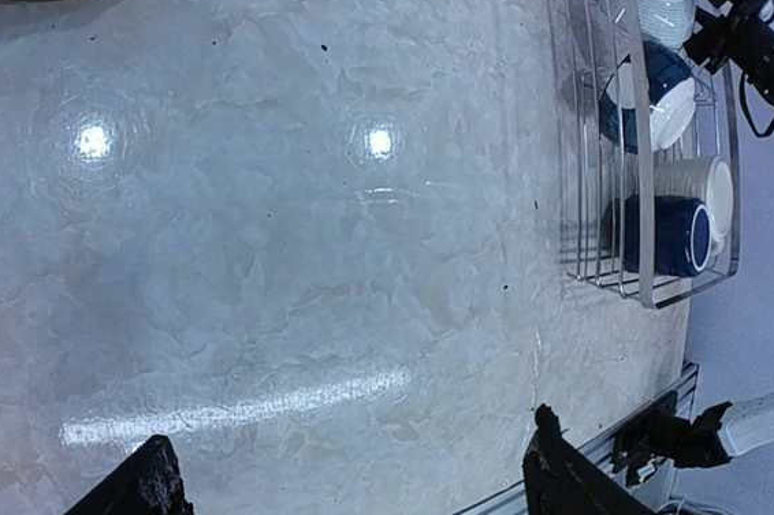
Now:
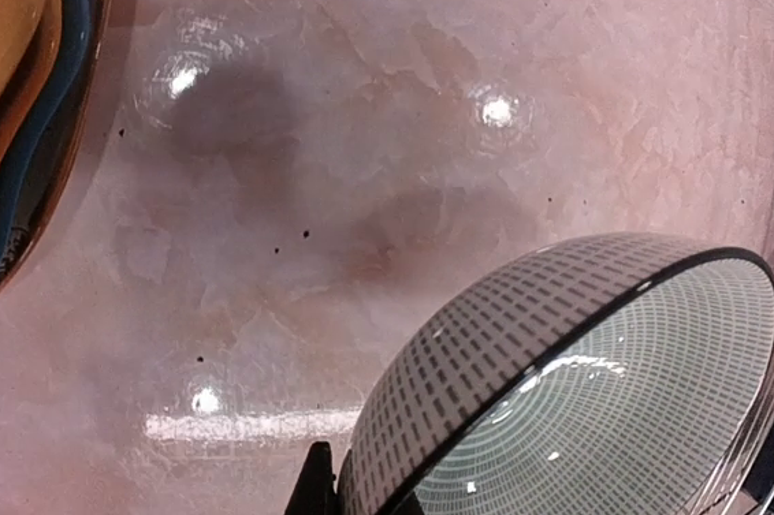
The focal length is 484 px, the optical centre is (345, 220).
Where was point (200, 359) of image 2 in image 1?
[214, 43]
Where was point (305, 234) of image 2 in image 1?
out of view
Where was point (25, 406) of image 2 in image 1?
[107, 73]
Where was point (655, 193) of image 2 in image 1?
[447, 2]
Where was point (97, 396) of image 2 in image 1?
[155, 64]
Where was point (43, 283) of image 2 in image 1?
[136, 1]
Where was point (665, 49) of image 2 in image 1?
out of view
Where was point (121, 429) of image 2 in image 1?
[164, 86]
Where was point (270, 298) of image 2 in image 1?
[248, 15]
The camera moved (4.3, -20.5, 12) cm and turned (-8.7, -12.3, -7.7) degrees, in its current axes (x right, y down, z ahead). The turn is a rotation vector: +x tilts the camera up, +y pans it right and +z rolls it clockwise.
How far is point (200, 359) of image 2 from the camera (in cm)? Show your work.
Same point in image 1: (214, 43)
Lens distortion: too large to triangulate
Estimated depth ≈ 15.0 cm
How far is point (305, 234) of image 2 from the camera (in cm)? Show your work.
Same point in image 1: out of view, so can't triangulate
Estimated depth ≈ 15.0 cm
